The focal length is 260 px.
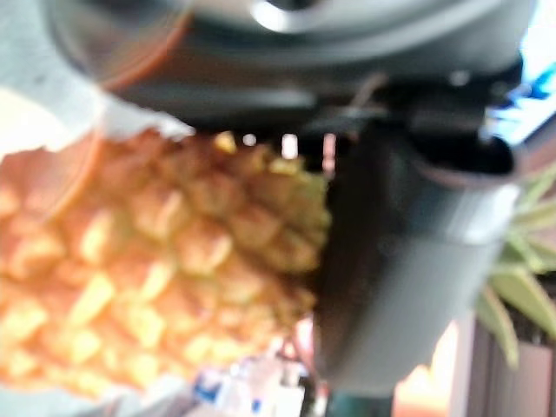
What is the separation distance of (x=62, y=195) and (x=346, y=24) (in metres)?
0.086

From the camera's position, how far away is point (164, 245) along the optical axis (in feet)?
0.251

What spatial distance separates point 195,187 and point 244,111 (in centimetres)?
3.0

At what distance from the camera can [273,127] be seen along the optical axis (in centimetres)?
7.0

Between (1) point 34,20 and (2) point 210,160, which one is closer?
(2) point 210,160

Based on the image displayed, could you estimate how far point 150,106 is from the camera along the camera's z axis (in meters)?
0.063

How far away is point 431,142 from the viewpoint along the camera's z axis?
2.07 inches

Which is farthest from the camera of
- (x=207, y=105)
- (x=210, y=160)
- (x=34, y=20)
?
(x=34, y=20)

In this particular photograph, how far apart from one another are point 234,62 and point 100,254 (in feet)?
0.209

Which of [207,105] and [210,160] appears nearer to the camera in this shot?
[207,105]

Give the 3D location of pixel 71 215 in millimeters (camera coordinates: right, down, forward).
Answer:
(-62, -1, 74)

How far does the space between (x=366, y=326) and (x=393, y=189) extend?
0.117 ft

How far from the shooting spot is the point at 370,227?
5.9cm

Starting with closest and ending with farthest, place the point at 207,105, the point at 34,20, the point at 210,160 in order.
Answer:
the point at 207,105 → the point at 210,160 → the point at 34,20

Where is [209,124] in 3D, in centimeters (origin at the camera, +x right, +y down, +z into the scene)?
(-2.3, -2.6, 7.2)

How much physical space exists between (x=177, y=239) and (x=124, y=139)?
1.63 inches

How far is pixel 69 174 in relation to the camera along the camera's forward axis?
7.8cm

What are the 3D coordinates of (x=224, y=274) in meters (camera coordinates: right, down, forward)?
(-0.020, 0.016, 0.077)

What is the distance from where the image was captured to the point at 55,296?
0.070 meters

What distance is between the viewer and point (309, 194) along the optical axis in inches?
3.27

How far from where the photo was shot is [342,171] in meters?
0.074

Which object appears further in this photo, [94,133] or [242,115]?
[94,133]

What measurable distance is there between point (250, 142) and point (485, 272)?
72 mm
